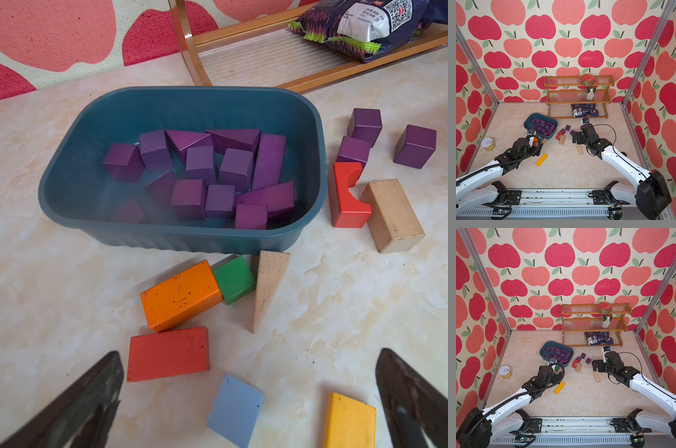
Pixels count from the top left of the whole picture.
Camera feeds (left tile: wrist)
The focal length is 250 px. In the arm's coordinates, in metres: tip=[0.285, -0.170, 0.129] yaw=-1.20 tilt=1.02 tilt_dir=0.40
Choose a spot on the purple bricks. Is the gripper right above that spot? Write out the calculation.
Purple bricks: at (415, 146)
Spot straight below the gripper: (254, 372)
Gap right in the picture ≈ 0.173 m
Gap up in the picture ≈ 0.191 m
Picture right, in the arm's axes = (cos(yaw), sin(yaw)) = (cos(-1.20), sin(-1.20)) = (0.362, -0.932)
Picture up, in the arm's axes = (-sin(yaw), cos(yaw)) = (0.932, 0.362)
Move = gap right × picture right + gap up × picture up = 0.173 × (0.362, -0.932) + 0.191 × (0.932, 0.362) = (0.241, -0.092) m
New position = tip + move = (0.285, -0.170) + (0.241, -0.092) = (0.526, -0.262) m
Length of the move = √(0.241² + (-0.092)²) = 0.258 m
Lined up (within 0.02 m)? 0.258 ≥ 0.02, so no
